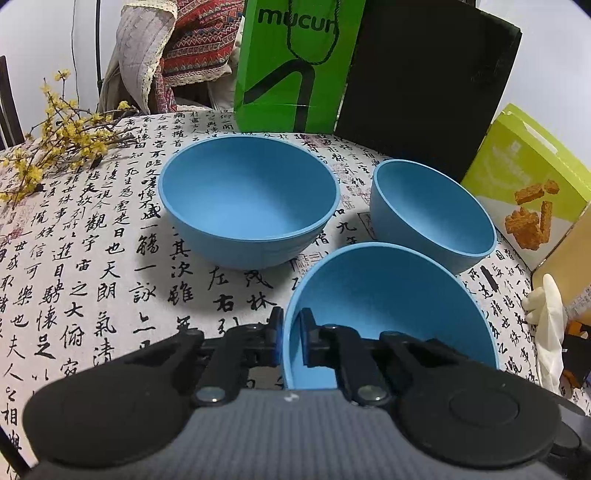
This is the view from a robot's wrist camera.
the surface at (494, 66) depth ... 28.6 cm
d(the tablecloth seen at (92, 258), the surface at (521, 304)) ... 52.8 cm
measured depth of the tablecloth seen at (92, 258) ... 22.3 cm
